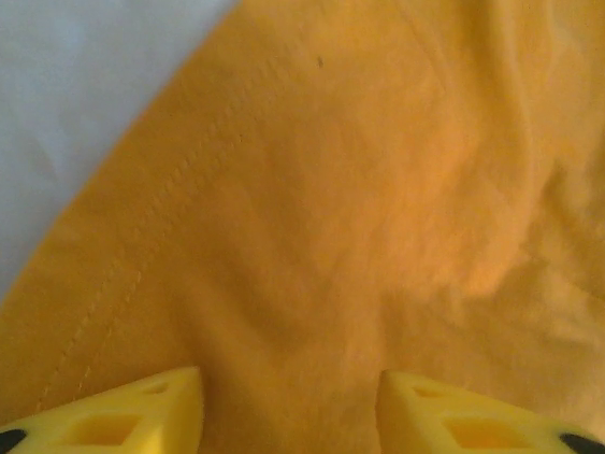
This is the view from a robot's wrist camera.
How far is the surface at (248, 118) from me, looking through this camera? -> 10.3cm
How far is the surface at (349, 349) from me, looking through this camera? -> 11.9cm
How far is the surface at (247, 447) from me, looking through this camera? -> 10.5cm
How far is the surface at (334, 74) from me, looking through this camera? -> 11.1cm
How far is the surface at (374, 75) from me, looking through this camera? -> 11.7cm
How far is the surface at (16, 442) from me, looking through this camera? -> 6.0cm
